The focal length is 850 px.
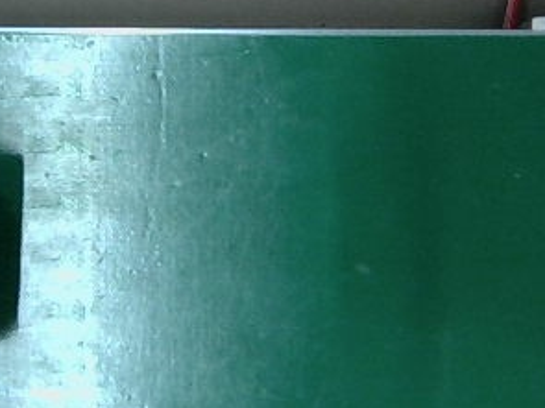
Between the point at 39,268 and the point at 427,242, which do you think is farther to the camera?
the point at 39,268

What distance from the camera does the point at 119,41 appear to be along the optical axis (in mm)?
220

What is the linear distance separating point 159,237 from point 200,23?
0.285 ft

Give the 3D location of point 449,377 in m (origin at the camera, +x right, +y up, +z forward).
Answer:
(0.044, -0.042, 0.216)

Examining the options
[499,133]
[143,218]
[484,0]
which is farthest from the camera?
[484,0]

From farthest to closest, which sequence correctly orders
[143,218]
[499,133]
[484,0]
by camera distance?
[484,0] → [143,218] → [499,133]

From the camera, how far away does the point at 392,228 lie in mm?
213

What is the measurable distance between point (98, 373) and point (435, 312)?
0.091 metres

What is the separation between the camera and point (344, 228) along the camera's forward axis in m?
0.216

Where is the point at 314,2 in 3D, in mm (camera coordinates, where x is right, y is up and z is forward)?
(14, 65, 271)

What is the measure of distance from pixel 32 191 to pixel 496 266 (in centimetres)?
12.3

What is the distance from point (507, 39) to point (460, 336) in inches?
2.87

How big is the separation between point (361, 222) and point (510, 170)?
0.125 feet

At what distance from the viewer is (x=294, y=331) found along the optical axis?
222 mm

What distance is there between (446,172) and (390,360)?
0.049 metres

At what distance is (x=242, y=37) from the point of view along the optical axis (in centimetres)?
21.3

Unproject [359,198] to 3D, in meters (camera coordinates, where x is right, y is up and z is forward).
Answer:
(0.022, 0.001, 0.214)

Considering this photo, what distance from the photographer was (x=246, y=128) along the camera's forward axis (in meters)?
0.217

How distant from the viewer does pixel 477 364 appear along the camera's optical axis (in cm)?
21.4

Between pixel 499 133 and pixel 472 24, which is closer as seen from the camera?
pixel 499 133

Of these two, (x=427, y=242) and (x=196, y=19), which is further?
(x=196, y=19)

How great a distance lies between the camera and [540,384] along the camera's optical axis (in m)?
0.212

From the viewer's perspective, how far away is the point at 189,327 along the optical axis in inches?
8.97
